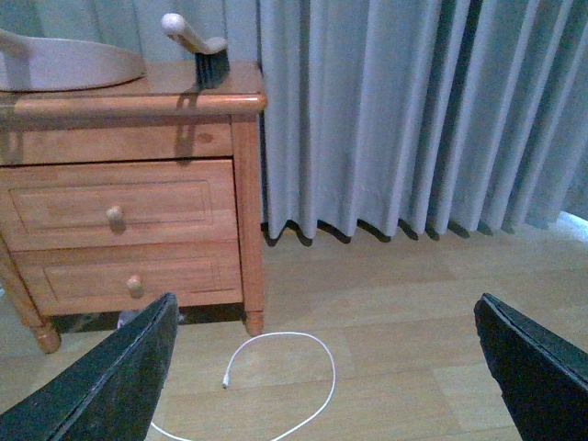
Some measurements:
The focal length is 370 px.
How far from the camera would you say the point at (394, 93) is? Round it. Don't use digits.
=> eighty-six centimetres
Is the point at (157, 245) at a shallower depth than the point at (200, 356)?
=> yes
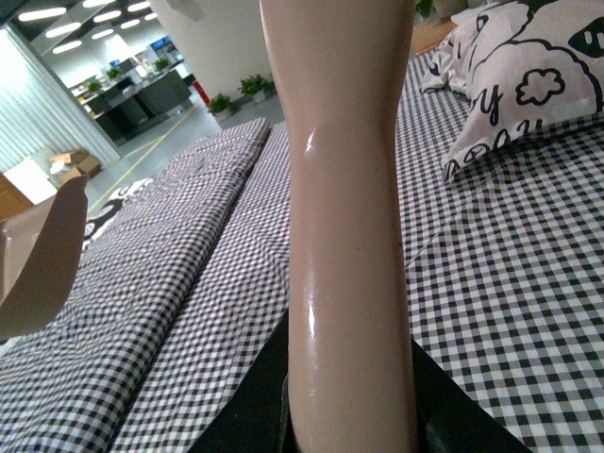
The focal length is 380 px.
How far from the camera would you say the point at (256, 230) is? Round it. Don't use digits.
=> ninety-nine centimetres
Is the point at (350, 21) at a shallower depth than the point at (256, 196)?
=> yes
